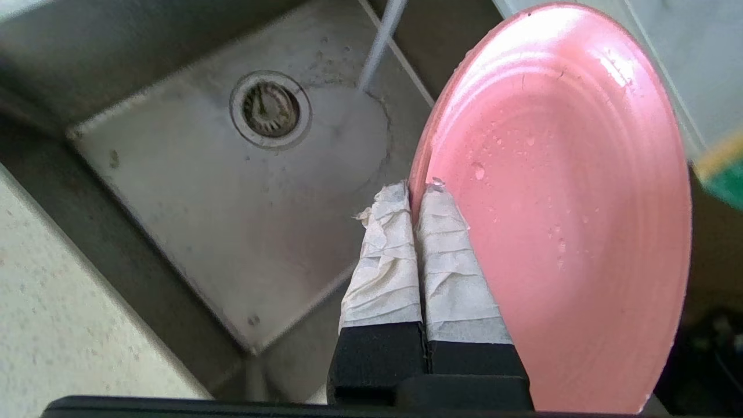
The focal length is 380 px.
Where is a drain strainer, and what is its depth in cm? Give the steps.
Location: (269, 103)
Opposite edges: (230, 110), (310, 110)
Size in the image = 310 - 230 = 80 px
Real size ≈ 11.7 cm
Depth = focal length × real size / size in the image = 380 × 11.7 / 80 = 55.6 cm
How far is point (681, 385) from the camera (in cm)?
49.1
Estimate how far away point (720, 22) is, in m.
0.414
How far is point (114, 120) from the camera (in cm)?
50.0
